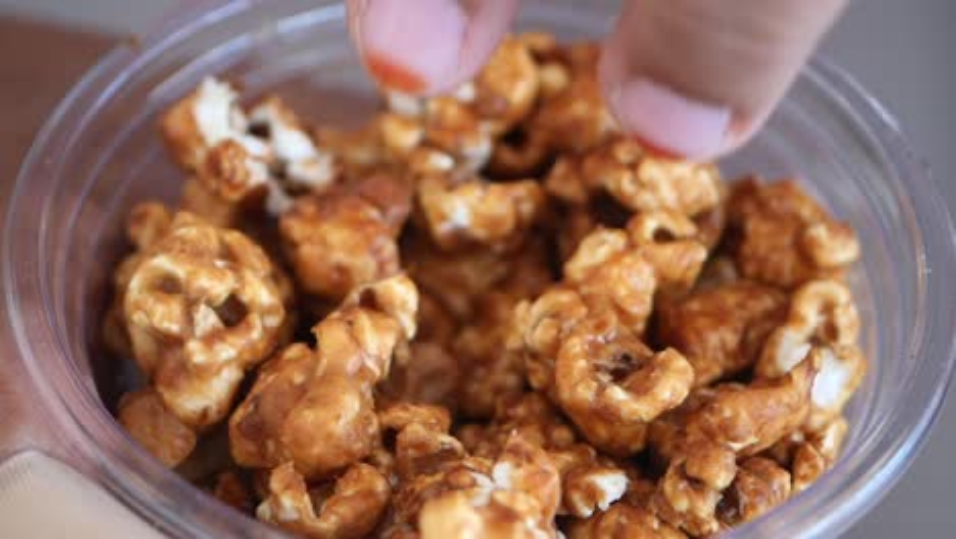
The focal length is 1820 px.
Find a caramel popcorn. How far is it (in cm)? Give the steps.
Location: (199, 313)
Edge pixels: (186, 213), (209, 425)
Size in the image = √((209 - 186)² + (425 - 213)²) = 213 px
True size ≈ 2.6 cm
Distance from the camera = focal length × true size / size in the image = 1820 × 2.6 / 213 = 22.2 cm
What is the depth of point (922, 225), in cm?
23.7
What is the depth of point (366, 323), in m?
0.219
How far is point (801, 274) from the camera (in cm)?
24.1
